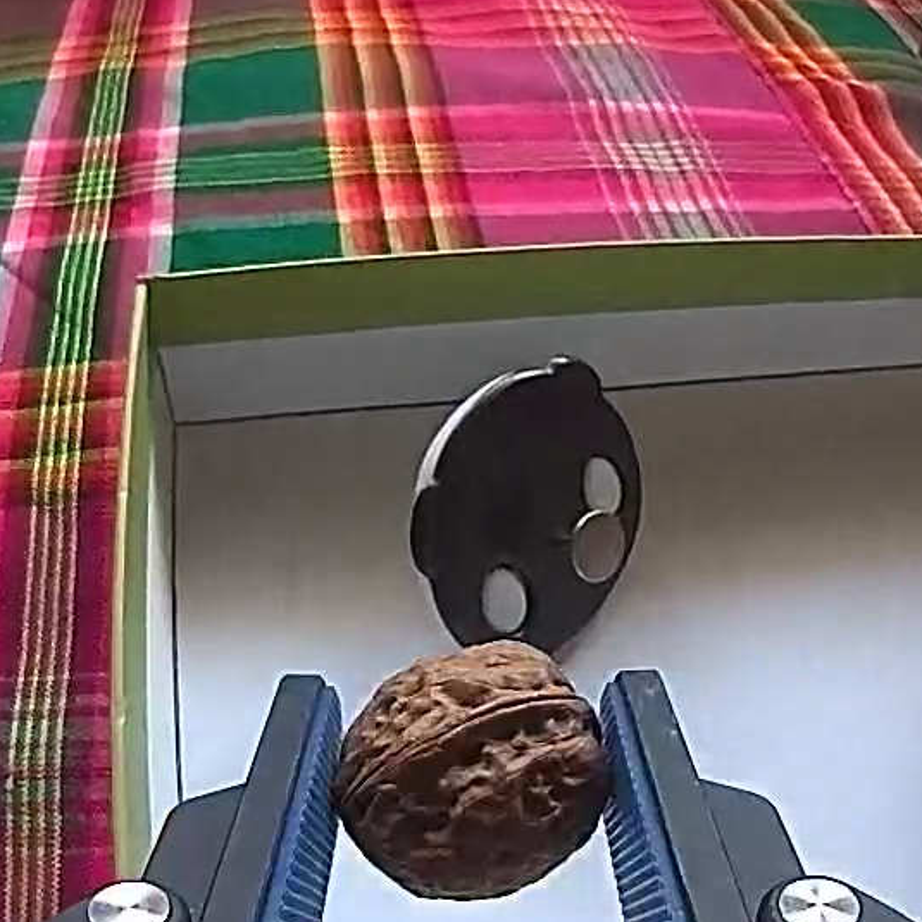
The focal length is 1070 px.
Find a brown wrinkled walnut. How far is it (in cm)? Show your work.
Position in the image: (469, 774)
Edge pixels: (368, 857), (573, 689)
Apparent span = √((573 − 368)² + (857 − 689)²) = 265 px
Real span ≈ 2.9 cm
Depth = focal length × real span ÷ apparent span = 1070 × 2.9 ÷ 265 = 11.7 cm
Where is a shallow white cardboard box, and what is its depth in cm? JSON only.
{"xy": [891, 604], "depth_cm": 17.4}
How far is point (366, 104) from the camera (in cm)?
26.0
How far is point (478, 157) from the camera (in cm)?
24.8
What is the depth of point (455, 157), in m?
0.25
